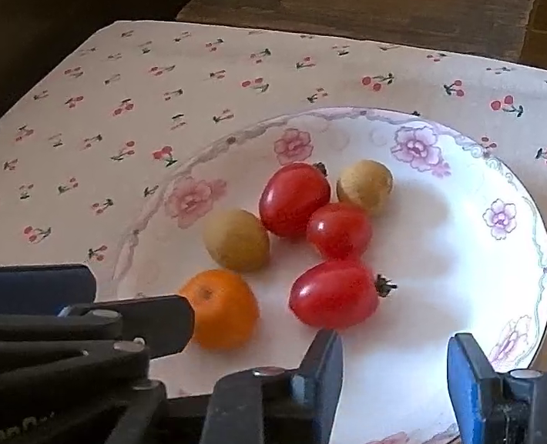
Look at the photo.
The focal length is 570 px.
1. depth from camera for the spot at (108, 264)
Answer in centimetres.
~29.6 cm
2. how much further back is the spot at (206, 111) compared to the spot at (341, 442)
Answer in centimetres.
~16.1 cm
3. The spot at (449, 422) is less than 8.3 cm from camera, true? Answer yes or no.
no
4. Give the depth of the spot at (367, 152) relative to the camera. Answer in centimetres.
~28.6 cm
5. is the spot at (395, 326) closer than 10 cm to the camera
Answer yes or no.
no
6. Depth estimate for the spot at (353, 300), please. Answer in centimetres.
~22.6 cm
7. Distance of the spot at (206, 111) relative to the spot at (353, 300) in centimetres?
~18.6 cm
